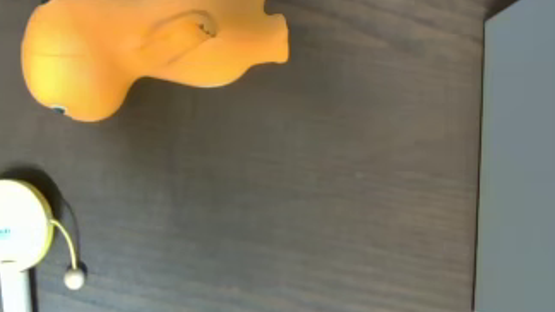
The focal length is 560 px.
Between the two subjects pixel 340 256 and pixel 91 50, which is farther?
pixel 340 256

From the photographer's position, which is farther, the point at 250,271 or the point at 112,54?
the point at 250,271

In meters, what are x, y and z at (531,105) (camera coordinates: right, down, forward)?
(0.135, -0.027, 0.320)

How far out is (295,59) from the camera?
1.145 feet

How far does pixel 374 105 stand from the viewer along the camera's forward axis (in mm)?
356

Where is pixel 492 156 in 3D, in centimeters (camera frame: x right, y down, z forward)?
(12.6, 0.0, 35.3)

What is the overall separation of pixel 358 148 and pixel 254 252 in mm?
90

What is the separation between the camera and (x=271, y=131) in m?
0.339

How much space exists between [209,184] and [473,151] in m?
0.167

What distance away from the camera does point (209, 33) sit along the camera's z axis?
10.18 inches

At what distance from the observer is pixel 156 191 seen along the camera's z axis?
31.9 cm

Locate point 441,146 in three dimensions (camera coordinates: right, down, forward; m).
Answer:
(0.099, -0.006, 0.362)

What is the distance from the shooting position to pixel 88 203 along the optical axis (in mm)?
309

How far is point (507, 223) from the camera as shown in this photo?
32.9 centimetres

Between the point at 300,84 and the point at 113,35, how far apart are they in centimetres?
12.6

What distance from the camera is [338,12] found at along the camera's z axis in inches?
14.15

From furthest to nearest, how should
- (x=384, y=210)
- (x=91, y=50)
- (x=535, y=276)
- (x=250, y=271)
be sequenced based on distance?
(x=384, y=210)
(x=250, y=271)
(x=535, y=276)
(x=91, y=50)

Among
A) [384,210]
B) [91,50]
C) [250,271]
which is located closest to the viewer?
[91,50]

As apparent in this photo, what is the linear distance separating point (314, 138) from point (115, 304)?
0.500 feet

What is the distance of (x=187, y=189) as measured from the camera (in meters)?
0.323

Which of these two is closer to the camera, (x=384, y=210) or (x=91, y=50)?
(x=91, y=50)

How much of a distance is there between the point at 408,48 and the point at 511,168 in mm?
95

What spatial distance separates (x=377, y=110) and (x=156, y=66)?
147mm
